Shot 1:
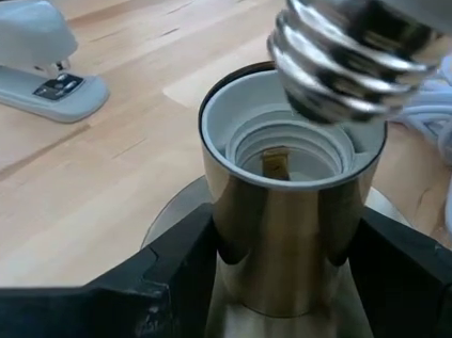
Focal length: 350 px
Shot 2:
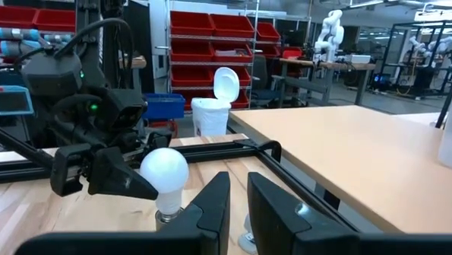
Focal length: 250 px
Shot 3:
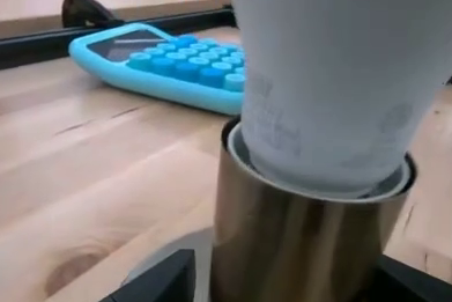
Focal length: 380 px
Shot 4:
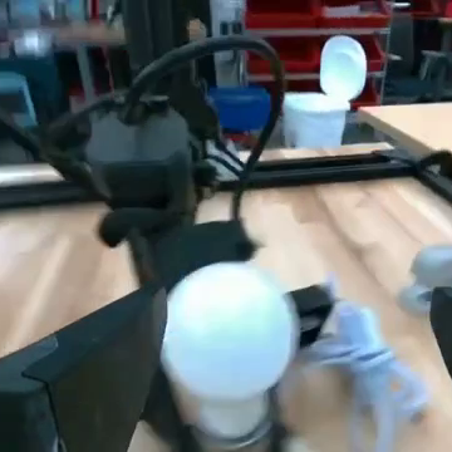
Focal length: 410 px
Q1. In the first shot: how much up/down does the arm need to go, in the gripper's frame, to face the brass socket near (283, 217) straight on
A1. 0.8 inches up.

